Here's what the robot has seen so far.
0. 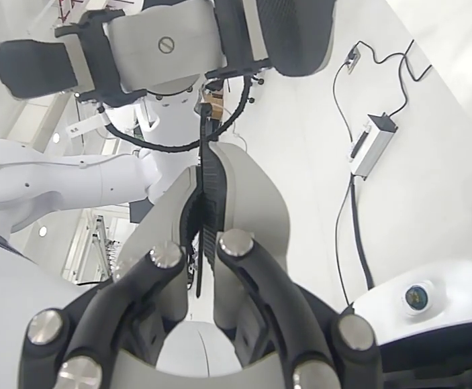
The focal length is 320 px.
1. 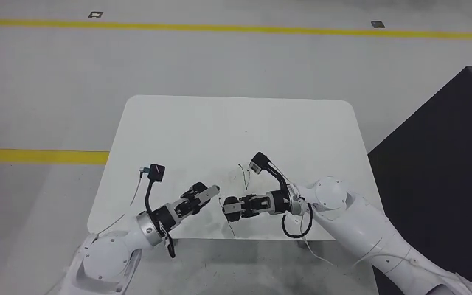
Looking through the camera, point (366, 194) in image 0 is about 1.47 m away.
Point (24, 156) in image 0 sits 0.42 m from the camera.
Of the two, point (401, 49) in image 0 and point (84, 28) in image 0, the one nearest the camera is point (84, 28) in image 0.
